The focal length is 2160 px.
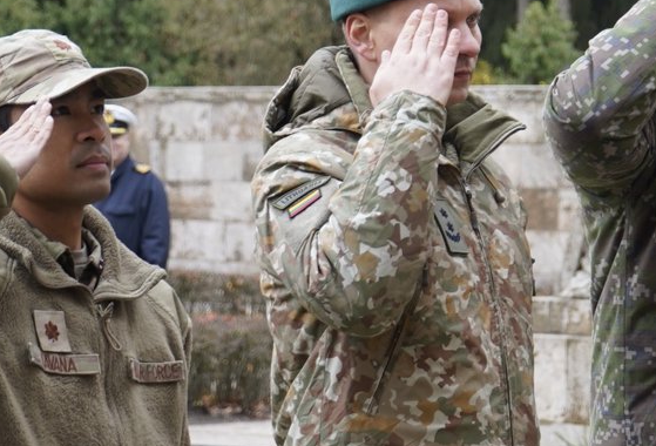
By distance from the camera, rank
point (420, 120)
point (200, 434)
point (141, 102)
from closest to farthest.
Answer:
point (420, 120) → point (200, 434) → point (141, 102)

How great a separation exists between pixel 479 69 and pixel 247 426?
1471cm

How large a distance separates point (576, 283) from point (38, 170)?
824 centimetres

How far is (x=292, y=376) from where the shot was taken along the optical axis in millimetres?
3923

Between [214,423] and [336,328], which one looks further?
[214,423]

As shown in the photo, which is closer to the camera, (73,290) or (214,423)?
(73,290)

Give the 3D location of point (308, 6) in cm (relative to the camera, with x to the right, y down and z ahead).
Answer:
(-29, -313, 3125)

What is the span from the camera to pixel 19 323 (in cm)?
384

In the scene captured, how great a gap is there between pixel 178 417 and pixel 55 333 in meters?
0.37

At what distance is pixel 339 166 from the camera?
153 inches

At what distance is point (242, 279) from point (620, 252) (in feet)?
43.4

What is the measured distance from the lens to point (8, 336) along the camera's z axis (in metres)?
3.81

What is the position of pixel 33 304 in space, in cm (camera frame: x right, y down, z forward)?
(-52, 14, 387)

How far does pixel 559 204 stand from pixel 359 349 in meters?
11.4

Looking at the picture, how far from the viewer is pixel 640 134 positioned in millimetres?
4259

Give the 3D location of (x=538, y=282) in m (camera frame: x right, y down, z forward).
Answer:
(1.49, 0.42, 15.22)

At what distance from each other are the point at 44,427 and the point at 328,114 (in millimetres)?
774

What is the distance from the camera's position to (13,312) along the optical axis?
3.84 m

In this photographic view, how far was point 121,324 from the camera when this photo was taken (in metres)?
4.01

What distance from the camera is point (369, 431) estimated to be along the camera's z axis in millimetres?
3768

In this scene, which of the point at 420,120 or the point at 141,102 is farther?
the point at 141,102

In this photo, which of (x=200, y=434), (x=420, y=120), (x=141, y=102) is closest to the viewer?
(x=420, y=120)

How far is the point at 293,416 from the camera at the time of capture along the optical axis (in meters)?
3.88
